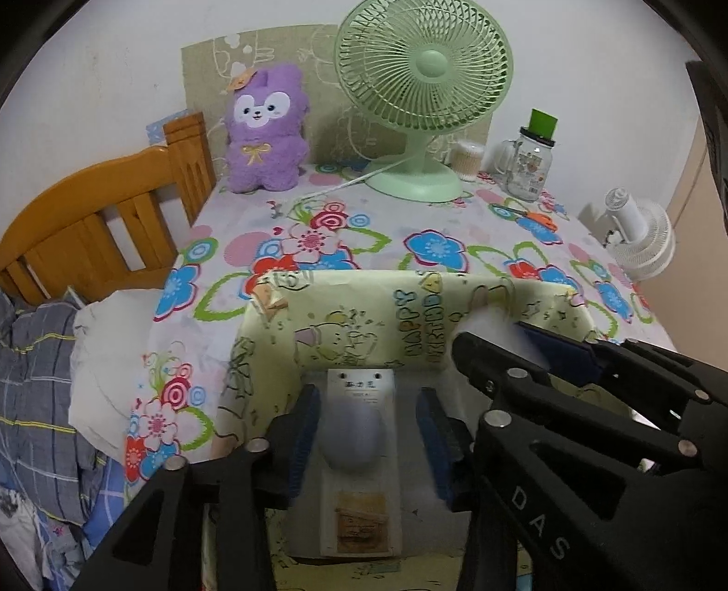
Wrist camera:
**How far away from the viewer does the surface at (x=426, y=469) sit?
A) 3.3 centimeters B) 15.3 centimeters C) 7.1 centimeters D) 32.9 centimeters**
B)

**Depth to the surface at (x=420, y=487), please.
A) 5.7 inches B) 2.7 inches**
A)

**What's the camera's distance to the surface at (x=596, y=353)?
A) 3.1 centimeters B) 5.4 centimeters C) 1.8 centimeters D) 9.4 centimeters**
D)

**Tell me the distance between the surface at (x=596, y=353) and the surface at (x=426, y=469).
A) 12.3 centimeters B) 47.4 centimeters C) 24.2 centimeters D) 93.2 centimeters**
A)

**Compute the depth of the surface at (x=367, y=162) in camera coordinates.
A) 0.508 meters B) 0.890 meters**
A)

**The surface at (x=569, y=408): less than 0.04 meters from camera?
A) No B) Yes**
A)

